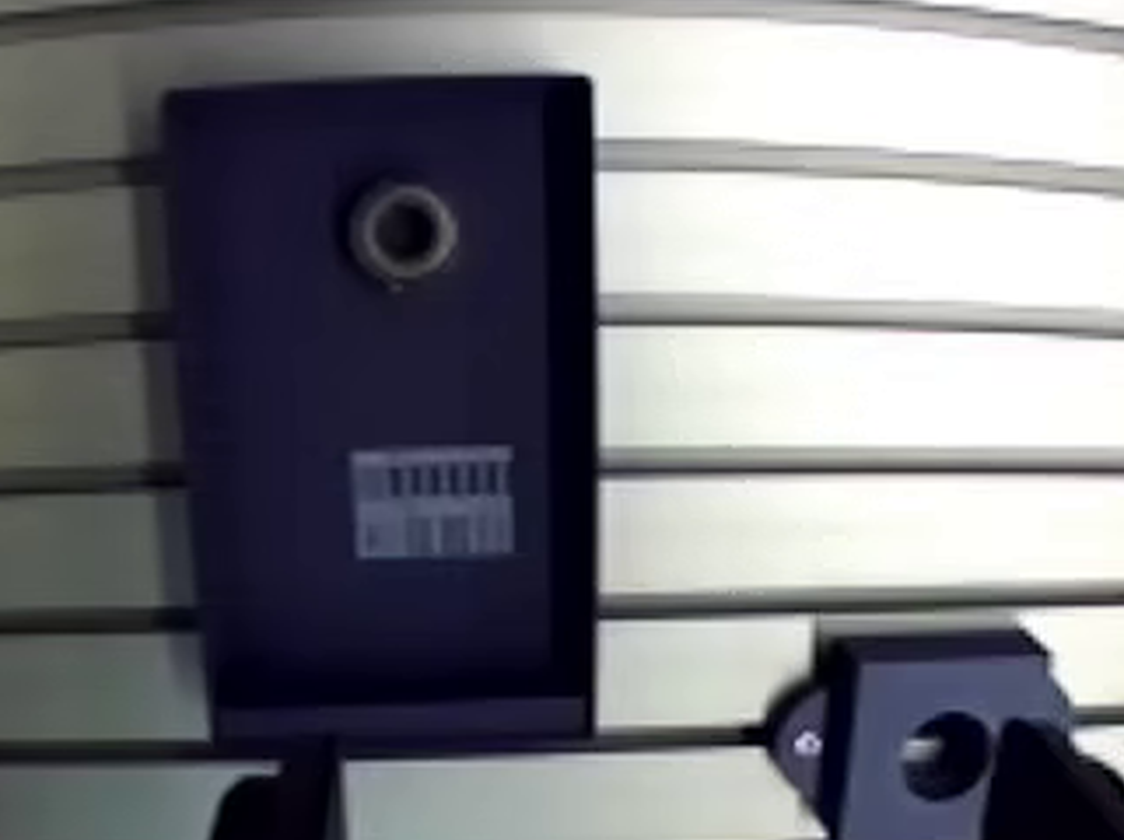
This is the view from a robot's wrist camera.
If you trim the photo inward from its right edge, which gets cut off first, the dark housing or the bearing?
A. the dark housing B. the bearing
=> A.
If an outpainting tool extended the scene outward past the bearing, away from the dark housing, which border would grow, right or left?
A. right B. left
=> B.
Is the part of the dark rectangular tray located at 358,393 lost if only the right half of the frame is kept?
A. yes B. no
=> A.
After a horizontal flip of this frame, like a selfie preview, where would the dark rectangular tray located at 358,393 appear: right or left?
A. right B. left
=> A.
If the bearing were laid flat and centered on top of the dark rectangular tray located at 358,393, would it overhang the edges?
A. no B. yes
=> A.
